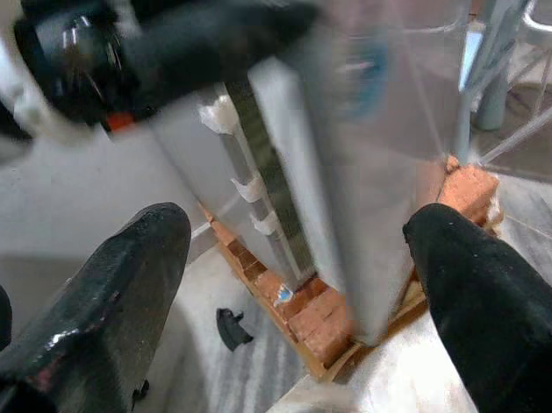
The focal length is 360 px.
| the small black scrap at (230, 328) depth from viewpoint | 89.8 centimeters |
| the surface at (247, 145) depth estimate | 37.9 centimeters |
| camera depth of the surface at (519, 185) | 94.8 centimeters |
| the small black scrap at (230, 328) / the surface at (536, 200) distance | 85.2 centimeters |
| camera range to the surface at (245, 309) | 93.4 centimeters |
| the surface at (536, 200) distance from viewpoint | 91.0 centimeters |
